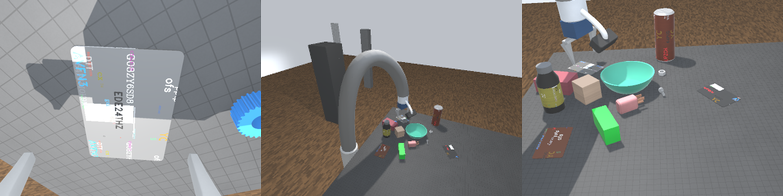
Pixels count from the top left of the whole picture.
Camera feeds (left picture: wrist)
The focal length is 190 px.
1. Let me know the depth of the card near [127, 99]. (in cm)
Around 11 cm.
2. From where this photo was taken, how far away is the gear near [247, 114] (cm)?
About 10 cm.
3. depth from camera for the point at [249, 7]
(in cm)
Roughly 8 cm from the viewpoint.
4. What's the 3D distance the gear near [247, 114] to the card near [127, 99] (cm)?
About 6 cm apart.
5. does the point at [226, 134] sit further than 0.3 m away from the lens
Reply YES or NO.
NO
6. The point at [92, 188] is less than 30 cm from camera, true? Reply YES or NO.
YES
